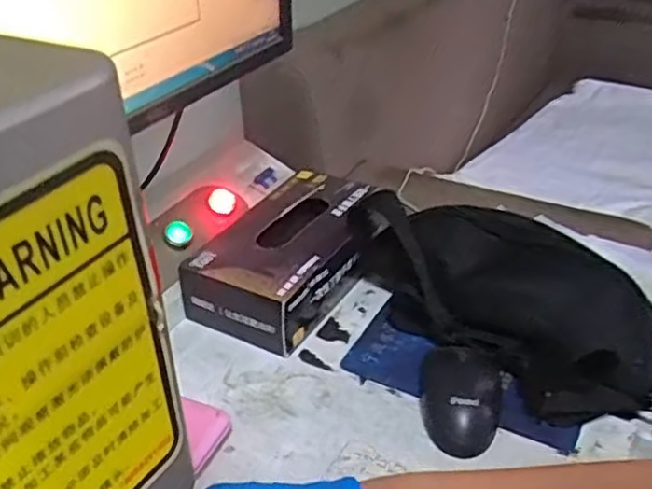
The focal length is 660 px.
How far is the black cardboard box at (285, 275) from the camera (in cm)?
67.7
